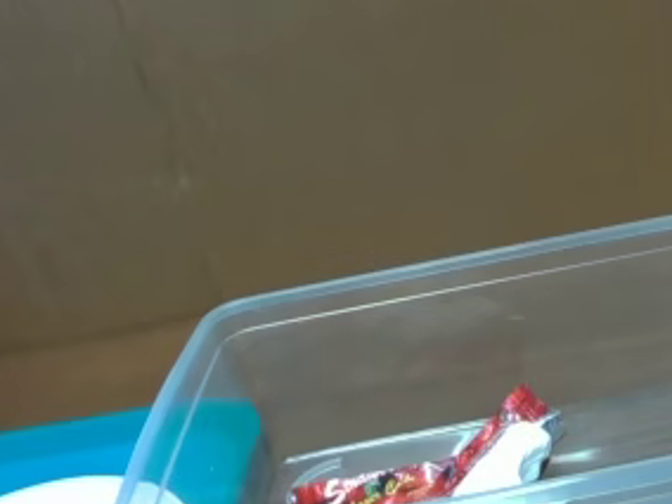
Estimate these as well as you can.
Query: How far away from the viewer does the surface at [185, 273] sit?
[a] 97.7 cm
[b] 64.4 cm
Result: b
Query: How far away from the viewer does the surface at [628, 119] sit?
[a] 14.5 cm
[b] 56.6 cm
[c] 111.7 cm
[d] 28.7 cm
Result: b
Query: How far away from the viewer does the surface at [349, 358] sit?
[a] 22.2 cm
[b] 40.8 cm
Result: b
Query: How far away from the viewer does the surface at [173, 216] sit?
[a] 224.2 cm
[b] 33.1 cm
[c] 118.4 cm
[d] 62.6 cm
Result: d
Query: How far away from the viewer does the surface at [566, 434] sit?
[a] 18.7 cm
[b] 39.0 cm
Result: b
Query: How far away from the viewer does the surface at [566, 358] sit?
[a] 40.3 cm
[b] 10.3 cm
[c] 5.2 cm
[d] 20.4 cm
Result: a
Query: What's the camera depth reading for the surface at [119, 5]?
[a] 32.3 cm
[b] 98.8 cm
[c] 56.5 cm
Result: c
